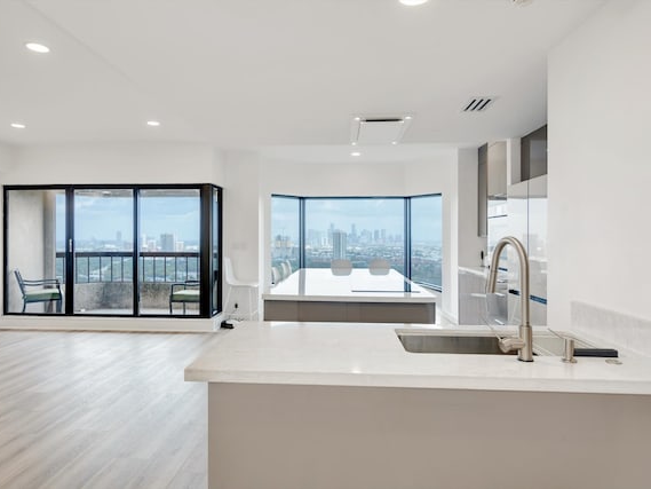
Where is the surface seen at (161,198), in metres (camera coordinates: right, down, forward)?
(-2.30, -0.64, 5.88)

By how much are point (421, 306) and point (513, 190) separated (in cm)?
133

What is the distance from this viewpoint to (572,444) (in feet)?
4.52

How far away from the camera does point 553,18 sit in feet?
6.63

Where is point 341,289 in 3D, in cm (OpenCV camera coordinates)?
(13, 37, 351)

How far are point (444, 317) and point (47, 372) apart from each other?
17.4 feet

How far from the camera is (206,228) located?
5756 millimetres

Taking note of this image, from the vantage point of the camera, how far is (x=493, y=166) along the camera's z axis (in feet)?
16.0

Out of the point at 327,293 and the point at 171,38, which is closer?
the point at 171,38

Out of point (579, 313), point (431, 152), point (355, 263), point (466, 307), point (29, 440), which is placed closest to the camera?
point (579, 313)

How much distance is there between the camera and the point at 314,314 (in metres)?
3.23

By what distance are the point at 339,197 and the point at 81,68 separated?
506cm

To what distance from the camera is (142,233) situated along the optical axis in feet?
19.3

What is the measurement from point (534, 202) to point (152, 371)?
360 centimetres

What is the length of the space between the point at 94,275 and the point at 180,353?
224cm

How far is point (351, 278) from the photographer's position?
172 inches

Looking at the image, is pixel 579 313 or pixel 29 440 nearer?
pixel 579 313

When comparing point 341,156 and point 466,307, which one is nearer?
point 466,307

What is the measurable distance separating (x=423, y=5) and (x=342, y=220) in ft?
19.8

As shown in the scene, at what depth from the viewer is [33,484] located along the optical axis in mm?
2122

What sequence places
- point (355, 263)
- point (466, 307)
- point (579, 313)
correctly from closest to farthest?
point (579, 313)
point (466, 307)
point (355, 263)

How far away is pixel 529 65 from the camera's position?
259 cm

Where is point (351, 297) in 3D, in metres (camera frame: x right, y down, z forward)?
(0.19, 0.39, 3.16)
